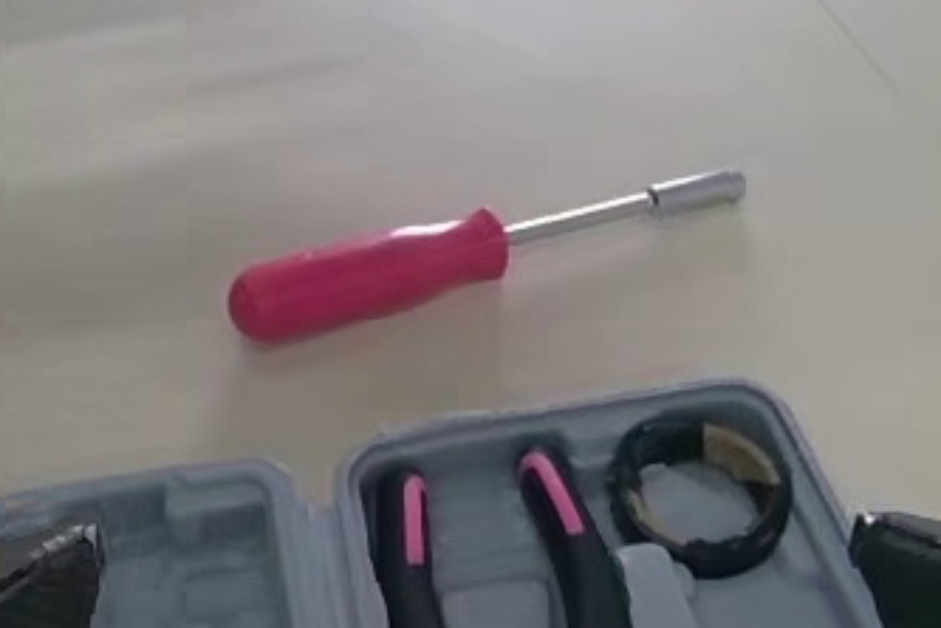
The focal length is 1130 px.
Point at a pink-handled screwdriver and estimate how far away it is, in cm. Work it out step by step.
Pixel: (306, 292)
Edges: (478, 211), (495, 280)
Apparent size = sqrt((495 - 478)**2 + (280 - 211)**2) = 71 px
Physical size ~ 2.2 cm
Depth = focal length * physical size / apparent size = 1130 * 2.2 / 71 = 35.0 cm
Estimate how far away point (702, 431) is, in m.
0.29
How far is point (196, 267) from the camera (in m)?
0.36
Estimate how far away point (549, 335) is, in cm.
33.5
